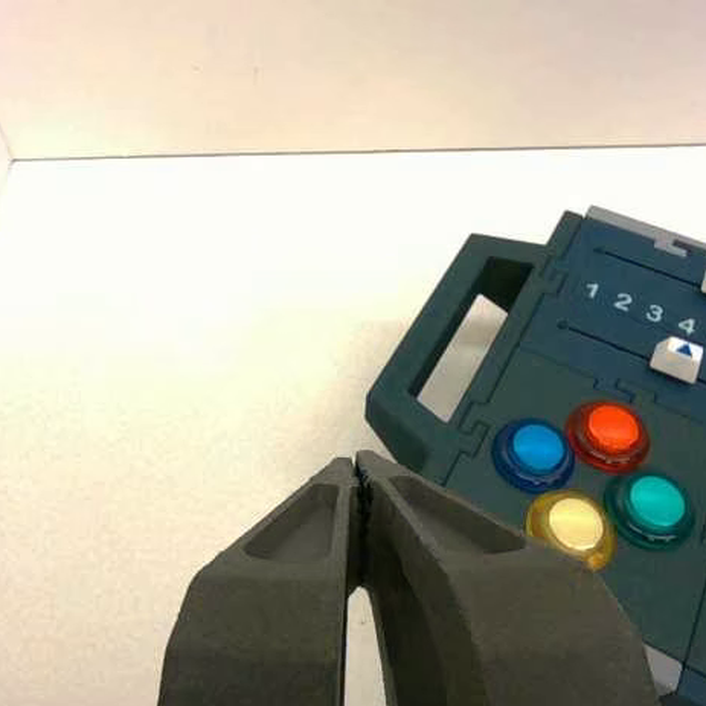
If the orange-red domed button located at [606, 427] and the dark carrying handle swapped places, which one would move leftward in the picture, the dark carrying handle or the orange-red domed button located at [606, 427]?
The orange-red domed button
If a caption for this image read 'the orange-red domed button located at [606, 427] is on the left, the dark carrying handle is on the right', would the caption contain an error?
Yes
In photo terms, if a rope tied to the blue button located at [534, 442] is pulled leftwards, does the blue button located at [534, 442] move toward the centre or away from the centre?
Toward the centre
